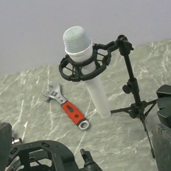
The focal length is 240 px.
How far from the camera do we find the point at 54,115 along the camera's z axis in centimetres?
75.3

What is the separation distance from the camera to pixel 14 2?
0.786m

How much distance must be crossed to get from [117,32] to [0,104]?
49.7 cm

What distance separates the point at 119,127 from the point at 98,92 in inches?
7.78

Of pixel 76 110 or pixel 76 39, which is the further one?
pixel 76 110

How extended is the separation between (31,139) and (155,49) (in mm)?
509

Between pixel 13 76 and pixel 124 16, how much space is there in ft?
1.630

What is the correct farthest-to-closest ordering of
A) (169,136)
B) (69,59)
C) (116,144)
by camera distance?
(116,144) > (69,59) > (169,136)

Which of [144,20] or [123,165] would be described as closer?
[123,165]

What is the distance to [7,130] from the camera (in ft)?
0.467

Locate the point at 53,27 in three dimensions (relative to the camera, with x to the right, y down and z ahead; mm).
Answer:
(-113, -200, 843)

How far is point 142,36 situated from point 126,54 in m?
0.397

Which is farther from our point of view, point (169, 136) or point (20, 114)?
point (20, 114)

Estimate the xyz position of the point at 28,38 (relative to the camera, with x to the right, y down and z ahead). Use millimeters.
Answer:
(-206, -171, 879)

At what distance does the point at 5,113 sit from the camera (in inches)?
32.85

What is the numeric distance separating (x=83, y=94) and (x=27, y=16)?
1.072 feet

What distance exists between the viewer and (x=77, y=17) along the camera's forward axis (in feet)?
2.655

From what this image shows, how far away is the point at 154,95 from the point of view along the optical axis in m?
0.684

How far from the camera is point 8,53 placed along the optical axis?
93.4cm

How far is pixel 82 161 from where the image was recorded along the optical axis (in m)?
0.609

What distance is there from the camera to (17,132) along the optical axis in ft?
2.462

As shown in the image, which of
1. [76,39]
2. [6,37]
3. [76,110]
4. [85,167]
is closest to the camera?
[85,167]

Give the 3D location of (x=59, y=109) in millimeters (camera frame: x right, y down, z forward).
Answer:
(-83, 76, 765)
